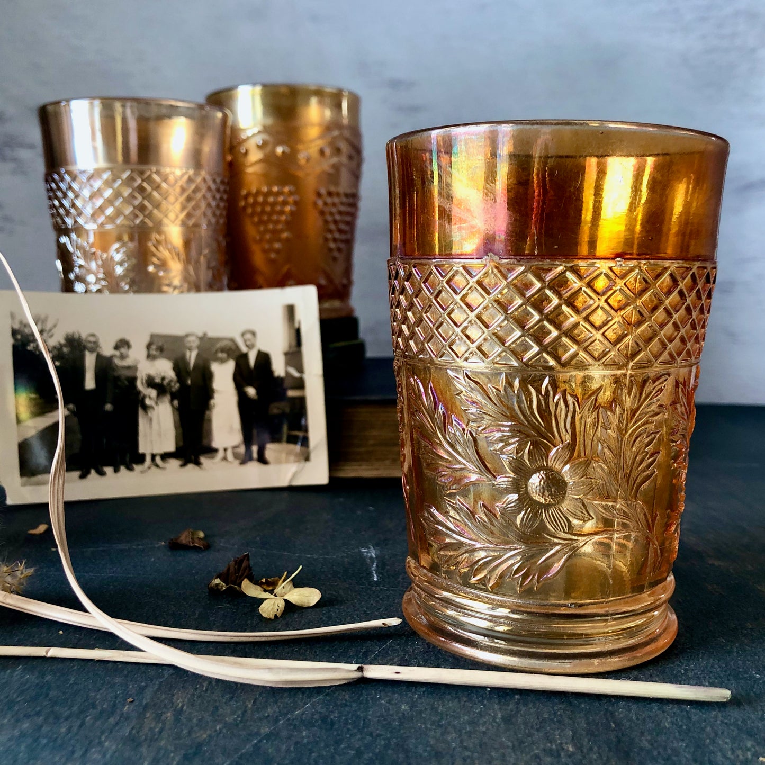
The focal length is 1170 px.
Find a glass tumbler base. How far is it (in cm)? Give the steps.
Position in the image: (541, 627)
Opposite edges: (405, 615), (674, 639)
Size in the image = √((674 - 405)² + (639 - 615)²) = 270 px
Real size ≈ 5.6 cm
Depth = focal length × real size / size in the image = 1170 × 5.6 / 270 = 24.3 cm
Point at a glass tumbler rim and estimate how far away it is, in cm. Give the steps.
Position in the image: (574, 124)
Opposite edges: (388, 140), (728, 142)
Size in the image = √((728 - 388)² + (142 - 140)²) = 340 px
Real size ≈ 6.6 cm
Depth = focal length × real size / size in the image = 1170 × 6.6 / 340 = 22.7 cm
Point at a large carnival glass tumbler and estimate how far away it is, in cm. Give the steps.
Position in the image: (548, 381)
Opposite edges: (537, 668), (564, 122)
Size in the image = √((564 - 537)² + (668 - 122)²) = 547 px
Real size ≈ 11.1 cm
Depth = focal length × real size / size in the image = 1170 × 11.1 / 547 = 23.7 cm
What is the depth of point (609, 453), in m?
0.237
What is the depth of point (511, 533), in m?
0.239
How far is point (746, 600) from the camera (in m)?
0.281
